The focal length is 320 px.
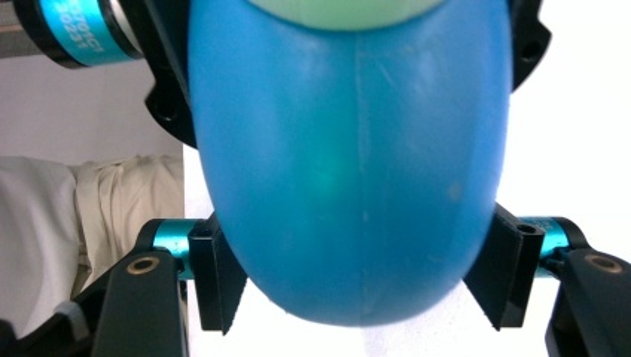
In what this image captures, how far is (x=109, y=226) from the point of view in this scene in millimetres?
388

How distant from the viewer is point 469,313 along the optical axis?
0.766 feet

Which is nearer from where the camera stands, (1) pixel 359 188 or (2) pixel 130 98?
(1) pixel 359 188

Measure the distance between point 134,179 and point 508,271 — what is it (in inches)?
16.59

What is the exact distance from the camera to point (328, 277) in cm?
4.8

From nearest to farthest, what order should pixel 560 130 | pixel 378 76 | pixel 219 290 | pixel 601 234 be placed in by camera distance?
pixel 378 76
pixel 219 290
pixel 601 234
pixel 560 130

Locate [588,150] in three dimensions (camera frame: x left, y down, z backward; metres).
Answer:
(-0.228, -0.023, -0.268)

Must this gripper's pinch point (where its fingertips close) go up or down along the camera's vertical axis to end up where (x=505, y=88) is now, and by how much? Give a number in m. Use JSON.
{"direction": "up", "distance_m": 0.019}

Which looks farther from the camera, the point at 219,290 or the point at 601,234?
the point at 601,234

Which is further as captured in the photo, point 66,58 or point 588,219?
point 588,219

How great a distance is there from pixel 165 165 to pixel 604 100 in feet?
1.527

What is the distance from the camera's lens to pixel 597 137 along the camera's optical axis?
27.1cm

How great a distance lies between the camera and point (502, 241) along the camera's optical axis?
0.071 metres

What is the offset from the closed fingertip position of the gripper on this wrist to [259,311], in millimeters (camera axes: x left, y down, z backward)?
(50, 93, -128)

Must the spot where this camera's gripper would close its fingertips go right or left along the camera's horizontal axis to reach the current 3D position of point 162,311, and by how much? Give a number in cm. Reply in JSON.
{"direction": "left", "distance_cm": 3.4}

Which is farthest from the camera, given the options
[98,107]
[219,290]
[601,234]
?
[98,107]

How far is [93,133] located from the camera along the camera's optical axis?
89.7cm

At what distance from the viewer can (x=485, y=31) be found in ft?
0.133

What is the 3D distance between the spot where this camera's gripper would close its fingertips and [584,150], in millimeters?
268

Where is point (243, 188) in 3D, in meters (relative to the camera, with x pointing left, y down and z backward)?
(0.010, 0.001, -0.045)

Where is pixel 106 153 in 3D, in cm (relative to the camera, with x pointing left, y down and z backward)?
(56.7, -6.6, -87.4)

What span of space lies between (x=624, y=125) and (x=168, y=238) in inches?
14.23

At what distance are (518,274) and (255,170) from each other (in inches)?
2.43

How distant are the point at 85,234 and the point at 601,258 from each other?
0.447 metres

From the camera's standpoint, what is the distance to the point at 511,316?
0.239ft

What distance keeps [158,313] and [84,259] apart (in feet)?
1.316

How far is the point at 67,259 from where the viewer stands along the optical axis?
345mm
